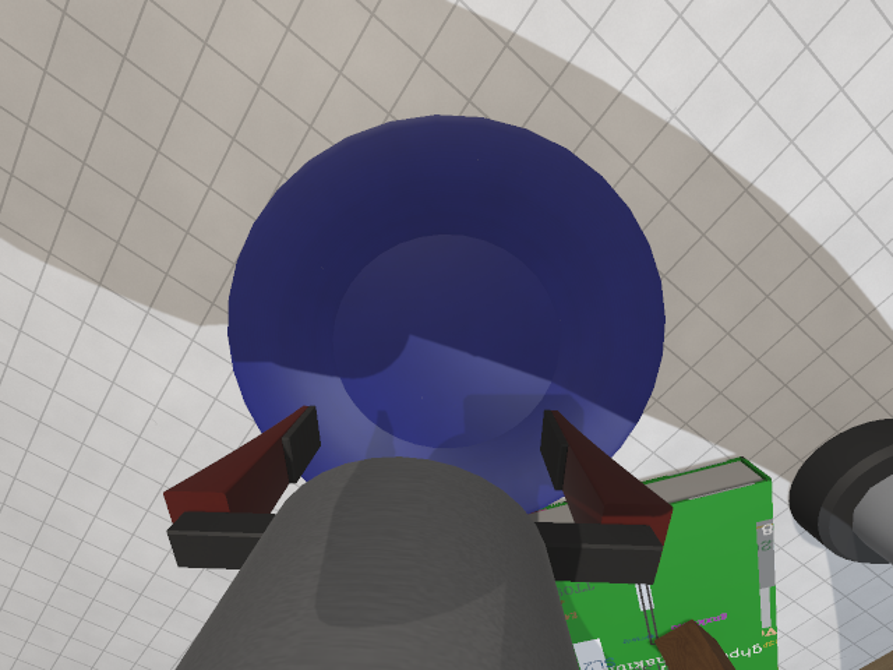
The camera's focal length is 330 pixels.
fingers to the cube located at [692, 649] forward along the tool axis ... 39mm
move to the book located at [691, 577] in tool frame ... 154mm to the right, 134mm down and 51mm forward
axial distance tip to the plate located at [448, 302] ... 61mm
